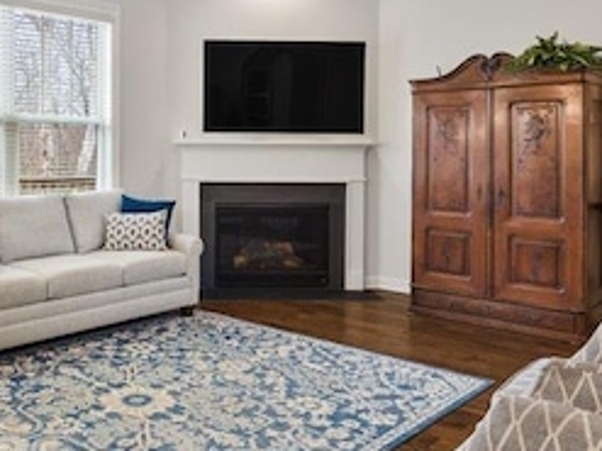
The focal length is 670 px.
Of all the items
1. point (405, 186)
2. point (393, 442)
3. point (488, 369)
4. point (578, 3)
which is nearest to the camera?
point (393, 442)

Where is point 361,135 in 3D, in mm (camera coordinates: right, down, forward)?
(485, -800, 5884)

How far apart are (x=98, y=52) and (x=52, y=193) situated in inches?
49.4

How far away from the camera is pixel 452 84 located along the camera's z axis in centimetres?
510

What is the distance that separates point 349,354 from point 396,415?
885 millimetres

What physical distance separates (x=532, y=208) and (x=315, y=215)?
1.75 meters

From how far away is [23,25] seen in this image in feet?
15.2

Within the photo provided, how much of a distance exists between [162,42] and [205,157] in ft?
3.55

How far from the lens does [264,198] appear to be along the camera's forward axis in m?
5.72

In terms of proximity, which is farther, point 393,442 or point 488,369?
point 488,369

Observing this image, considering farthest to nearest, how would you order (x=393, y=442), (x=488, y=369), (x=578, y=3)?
(x=578, y=3), (x=488, y=369), (x=393, y=442)

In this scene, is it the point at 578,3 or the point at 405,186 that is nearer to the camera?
the point at 578,3

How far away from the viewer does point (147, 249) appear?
4.80m

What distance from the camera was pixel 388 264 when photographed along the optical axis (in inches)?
241

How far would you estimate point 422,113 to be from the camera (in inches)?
208

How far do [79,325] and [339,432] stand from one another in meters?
1.84

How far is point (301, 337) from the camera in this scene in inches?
176

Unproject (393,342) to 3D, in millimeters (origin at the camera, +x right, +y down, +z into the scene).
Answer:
(545, 719, 4517)

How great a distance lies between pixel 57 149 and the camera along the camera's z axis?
16.4 feet

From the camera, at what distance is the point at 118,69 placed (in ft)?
17.2

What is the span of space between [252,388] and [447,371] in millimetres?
1135

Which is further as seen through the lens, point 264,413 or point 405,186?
point 405,186

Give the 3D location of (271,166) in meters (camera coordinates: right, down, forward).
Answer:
(-0.28, -0.51, 5.71)
